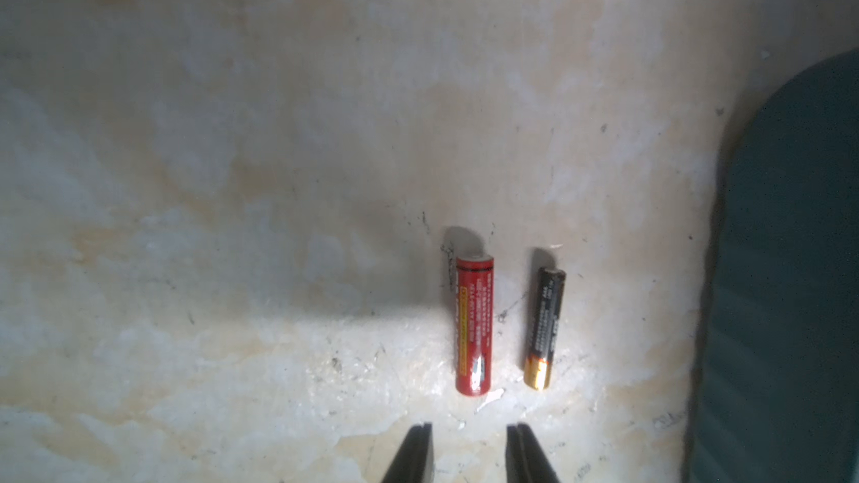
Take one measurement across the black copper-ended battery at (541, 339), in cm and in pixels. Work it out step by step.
Physical size ≈ 4.4 cm
Edges: (535, 389), (552, 268)
Apparent size = √((552 - 535)² + (389 - 268)²) = 122 px
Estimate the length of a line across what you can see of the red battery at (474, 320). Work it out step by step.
Physical size ≈ 4.8 cm
Edges: (473, 396), (475, 256)
Apparent size = √((475 - 473)² + (396 - 256)²) = 140 px
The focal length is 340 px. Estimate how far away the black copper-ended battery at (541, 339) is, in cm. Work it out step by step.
Depth = focal length · physical size / apparent size = 340 · 4.4 / 122 = 12.3 cm
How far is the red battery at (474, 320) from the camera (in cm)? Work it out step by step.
Depth = focal length · physical size / apparent size = 340 · 4.8 / 140 = 11.7 cm
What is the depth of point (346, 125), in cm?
11.4
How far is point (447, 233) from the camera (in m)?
0.124
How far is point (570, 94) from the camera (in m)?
0.119
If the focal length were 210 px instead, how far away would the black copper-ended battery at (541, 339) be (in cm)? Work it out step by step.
Depth = focal length · physical size / apparent size = 210 · 4.4 / 122 = 7.6 cm
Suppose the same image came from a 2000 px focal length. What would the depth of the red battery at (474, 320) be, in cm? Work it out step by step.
Depth = focal length · physical size / apparent size = 2000 · 4.8 / 140 = 68.6 cm
